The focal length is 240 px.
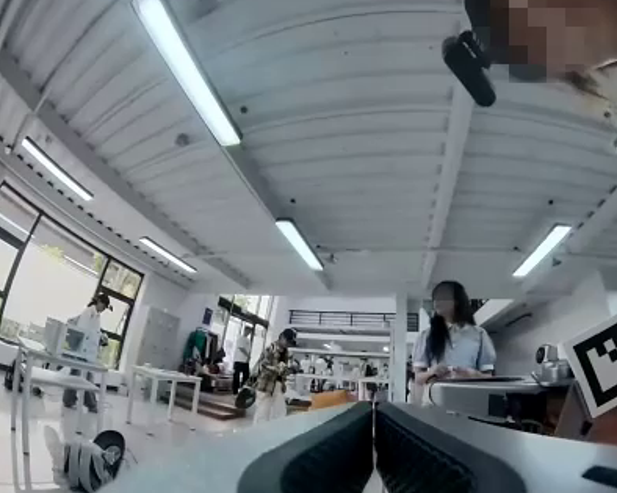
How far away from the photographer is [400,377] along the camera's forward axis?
10.794ft

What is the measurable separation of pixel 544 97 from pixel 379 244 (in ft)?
8.688

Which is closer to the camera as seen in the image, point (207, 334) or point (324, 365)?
point (324, 365)

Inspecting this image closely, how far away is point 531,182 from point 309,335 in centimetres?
405.9

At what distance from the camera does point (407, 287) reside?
4.181m

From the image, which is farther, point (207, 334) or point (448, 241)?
point (207, 334)

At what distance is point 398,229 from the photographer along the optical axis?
117.02 inches

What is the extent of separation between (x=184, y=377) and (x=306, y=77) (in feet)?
12.209

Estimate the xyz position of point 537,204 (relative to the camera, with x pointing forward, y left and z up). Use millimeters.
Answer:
(1912, -2529, 615)

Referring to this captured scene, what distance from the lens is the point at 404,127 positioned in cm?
180.4

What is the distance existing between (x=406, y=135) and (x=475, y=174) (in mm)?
820

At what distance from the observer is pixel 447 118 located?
1.611 m

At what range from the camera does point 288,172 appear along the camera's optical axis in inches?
100.02

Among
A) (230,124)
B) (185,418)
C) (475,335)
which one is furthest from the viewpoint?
(185,418)

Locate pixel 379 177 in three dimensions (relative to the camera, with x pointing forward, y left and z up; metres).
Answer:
(2.338, -0.697, 0.723)

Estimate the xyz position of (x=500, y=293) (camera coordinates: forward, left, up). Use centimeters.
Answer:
(347.3, -361.1, -79.7)

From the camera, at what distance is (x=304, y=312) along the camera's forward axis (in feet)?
16.720

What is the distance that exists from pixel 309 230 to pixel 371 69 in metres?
2.210

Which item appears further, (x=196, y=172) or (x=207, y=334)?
(x=207, y=334)

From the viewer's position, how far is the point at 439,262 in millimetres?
3420

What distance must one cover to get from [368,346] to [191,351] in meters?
4.405

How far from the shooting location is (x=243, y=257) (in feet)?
14.773

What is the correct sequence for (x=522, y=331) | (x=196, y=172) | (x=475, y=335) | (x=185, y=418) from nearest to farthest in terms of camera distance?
(x=475, y=335) → (x=196, y=172) → (x=185, y=418) → (x=522, y=331)
